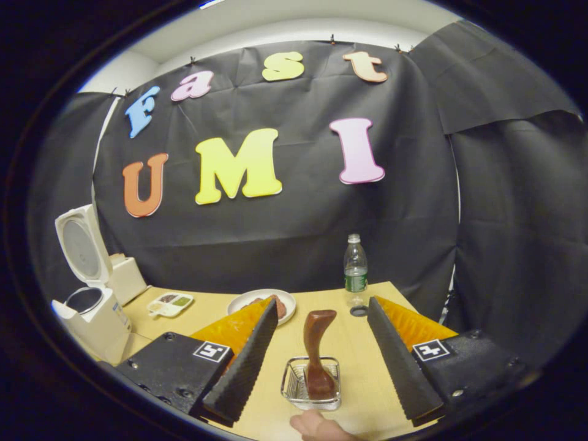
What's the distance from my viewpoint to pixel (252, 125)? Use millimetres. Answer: Approx. 708 mm
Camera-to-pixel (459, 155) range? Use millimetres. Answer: Approx. 552 mm
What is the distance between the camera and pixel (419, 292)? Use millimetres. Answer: Approx. 712 mm
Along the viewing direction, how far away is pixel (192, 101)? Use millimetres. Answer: Approx. 688 mm
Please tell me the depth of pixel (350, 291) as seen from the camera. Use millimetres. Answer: Approx. 482 mm
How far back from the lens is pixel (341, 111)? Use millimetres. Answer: Approx. 669 mm
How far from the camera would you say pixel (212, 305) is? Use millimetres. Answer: Approx. 564 mm
